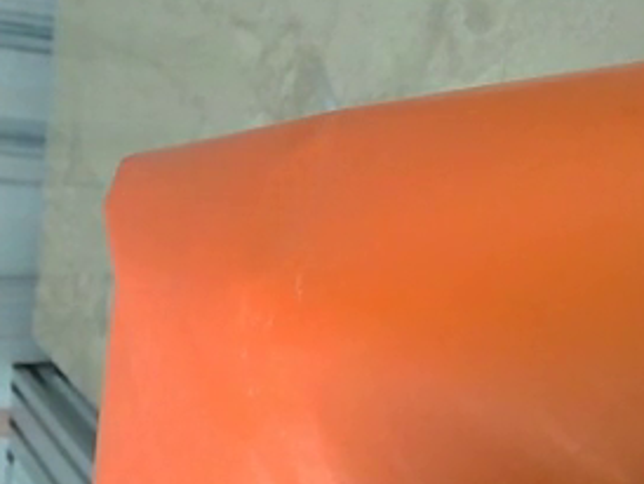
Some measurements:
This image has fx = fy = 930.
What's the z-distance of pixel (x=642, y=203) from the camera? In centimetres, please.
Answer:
About 7 centimetres.
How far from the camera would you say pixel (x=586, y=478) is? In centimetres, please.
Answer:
7 centimetres.
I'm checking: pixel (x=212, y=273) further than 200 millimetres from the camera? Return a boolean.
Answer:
False
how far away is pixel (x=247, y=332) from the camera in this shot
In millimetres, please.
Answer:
The camera is 110 millimetres from pixel (x=247, y=332).
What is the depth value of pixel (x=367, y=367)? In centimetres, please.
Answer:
Close to 9 centimetres.
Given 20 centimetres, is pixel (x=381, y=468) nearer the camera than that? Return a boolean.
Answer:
True
